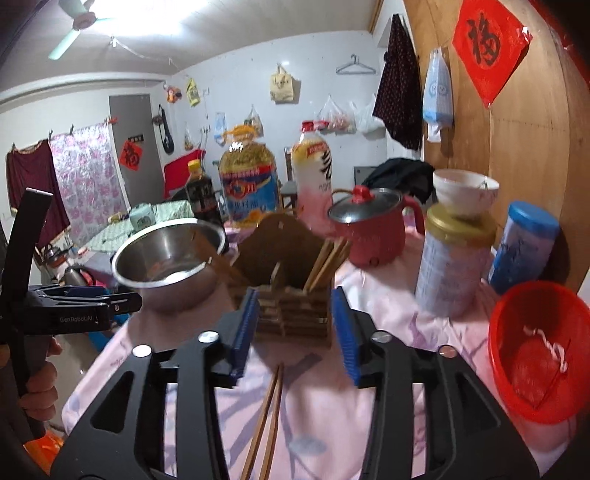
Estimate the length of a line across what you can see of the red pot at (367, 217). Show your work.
Actual span ≈ 16.2 cm
Edge pixels: (370, 190), (385, 264)
Span in pixels = √((385 - 370)² + (264 - 190)²) = 76 px
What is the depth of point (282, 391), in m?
0.260
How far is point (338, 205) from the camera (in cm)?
50.8
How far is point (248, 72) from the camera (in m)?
2.112
